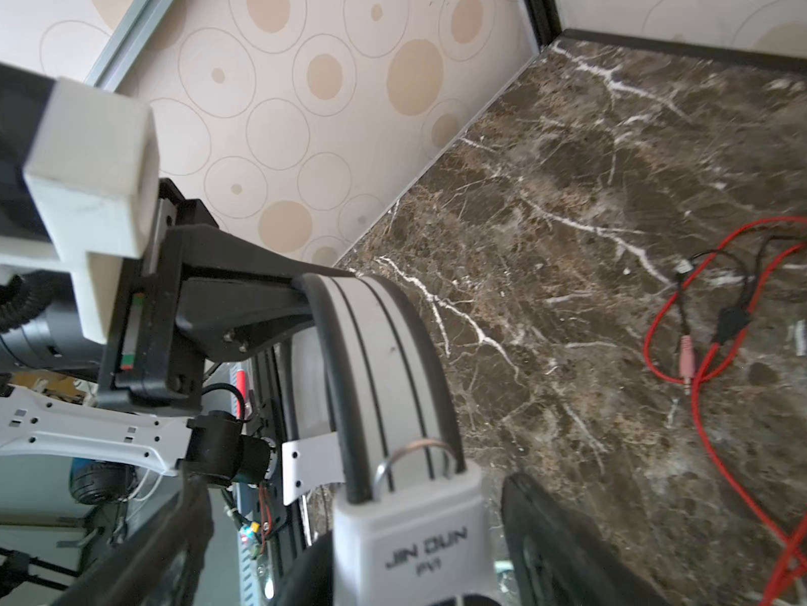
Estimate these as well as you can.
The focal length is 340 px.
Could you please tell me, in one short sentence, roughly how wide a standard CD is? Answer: A standard CD is about 12 centimetres across.
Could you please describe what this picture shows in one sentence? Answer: Robotic equipment and a curved white object with dark stripes are seen close up above a dark brown marble-patterned surface, with a red cable lying on the right and a wall patterned with circles behind.
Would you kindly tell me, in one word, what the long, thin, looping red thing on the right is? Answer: Cable
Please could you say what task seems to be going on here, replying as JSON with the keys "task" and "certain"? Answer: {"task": "possibly handling or reaching for a curved white object with dark stripes", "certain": false}
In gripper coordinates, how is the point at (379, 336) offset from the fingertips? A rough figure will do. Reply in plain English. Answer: 1 centimeter right, 3 centimeters up and 3 centimeters forward to reach the point at (379, 336).
